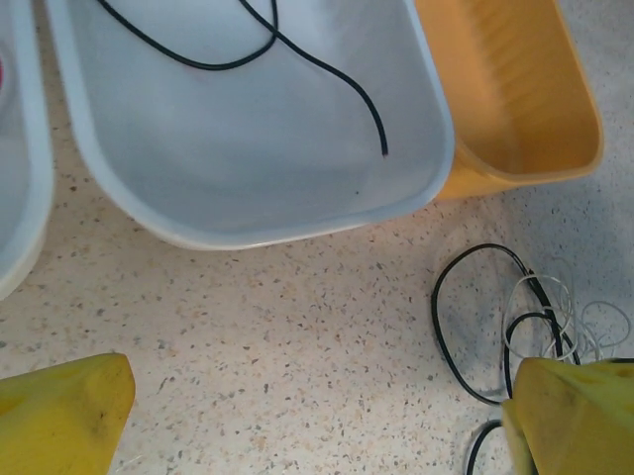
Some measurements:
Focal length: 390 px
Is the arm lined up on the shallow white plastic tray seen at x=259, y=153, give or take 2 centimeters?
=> no
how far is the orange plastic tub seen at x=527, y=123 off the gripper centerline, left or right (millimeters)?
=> right: 164 millimeters
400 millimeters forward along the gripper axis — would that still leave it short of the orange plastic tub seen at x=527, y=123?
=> no
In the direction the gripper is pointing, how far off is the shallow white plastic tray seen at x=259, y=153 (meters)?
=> 0.143 meters
